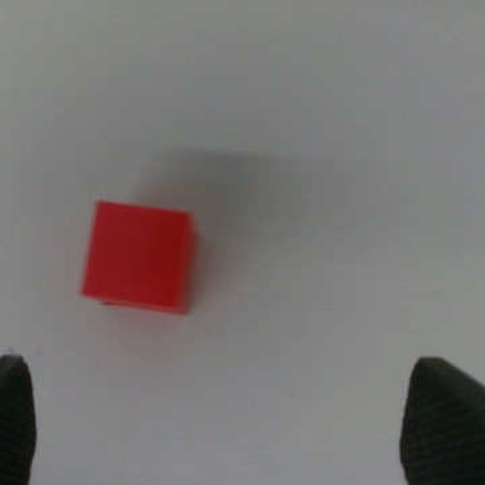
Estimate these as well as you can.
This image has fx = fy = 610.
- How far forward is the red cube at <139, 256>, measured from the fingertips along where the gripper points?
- 16.3 centimeters
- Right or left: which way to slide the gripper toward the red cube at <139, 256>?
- left
